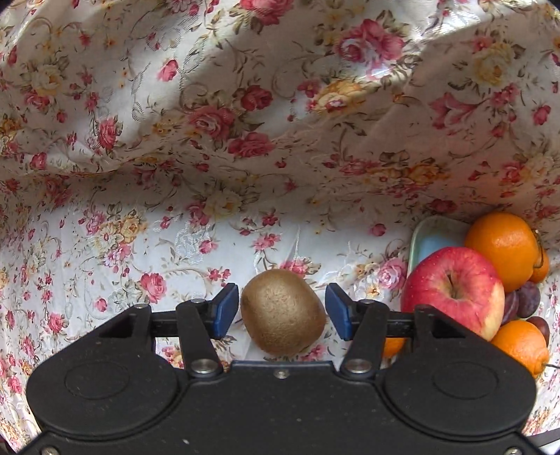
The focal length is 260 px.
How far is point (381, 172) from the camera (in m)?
0.163
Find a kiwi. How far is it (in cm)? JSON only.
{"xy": [282, 312], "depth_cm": 14.9}
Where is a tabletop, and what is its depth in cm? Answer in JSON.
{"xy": [196, 252], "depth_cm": 19.8}
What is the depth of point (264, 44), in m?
0.099
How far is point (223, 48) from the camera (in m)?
0.098
